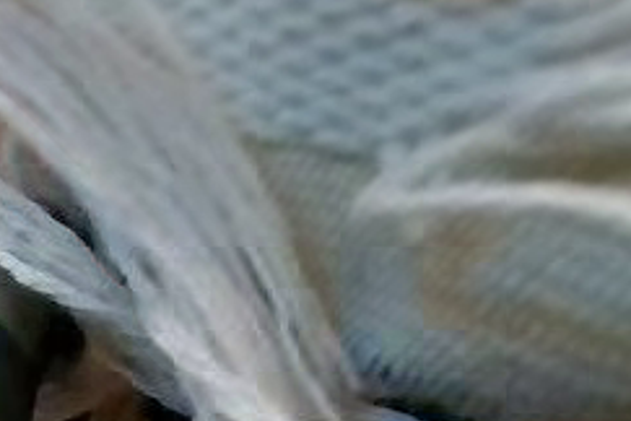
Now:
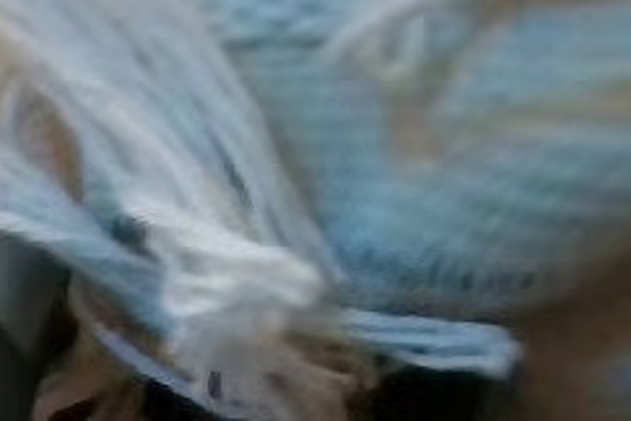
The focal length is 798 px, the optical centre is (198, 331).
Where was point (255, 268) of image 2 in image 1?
moved
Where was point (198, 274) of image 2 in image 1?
moved
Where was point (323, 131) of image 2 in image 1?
moved
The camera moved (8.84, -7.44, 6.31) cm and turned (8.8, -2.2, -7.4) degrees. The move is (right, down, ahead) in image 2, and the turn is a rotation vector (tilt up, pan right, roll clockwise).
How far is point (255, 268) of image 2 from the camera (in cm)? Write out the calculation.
Same point in image 1: it moved, so can't triangulate
Estimated depth ≈ 8.2 cm
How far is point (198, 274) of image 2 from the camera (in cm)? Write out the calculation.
Same point in image 1: it moved, so can't triangulate
Estimated depth ≈ 8.2 cm
